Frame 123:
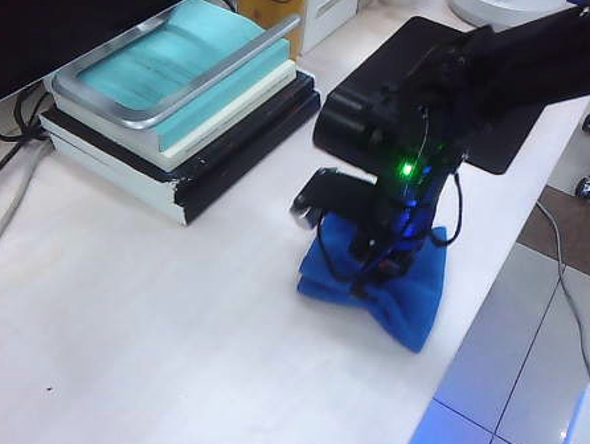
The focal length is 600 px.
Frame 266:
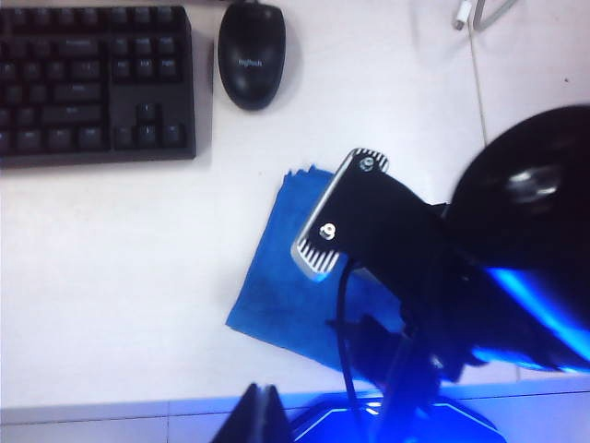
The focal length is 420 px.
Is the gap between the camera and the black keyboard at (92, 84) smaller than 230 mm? nope
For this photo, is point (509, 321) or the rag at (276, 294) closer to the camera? Should be point (509, 321).
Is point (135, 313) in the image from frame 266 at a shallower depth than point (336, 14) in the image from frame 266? yep
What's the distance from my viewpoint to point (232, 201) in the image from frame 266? The depth is 380 mm.
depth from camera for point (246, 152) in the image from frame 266 Its depth is about 392 mm.
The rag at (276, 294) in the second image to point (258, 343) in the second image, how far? They're about 44 mm apart.
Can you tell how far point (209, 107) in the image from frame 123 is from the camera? It's roughly 704 mm from the lens.
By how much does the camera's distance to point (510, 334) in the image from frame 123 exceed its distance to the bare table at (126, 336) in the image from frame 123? Roughly 931 mm.
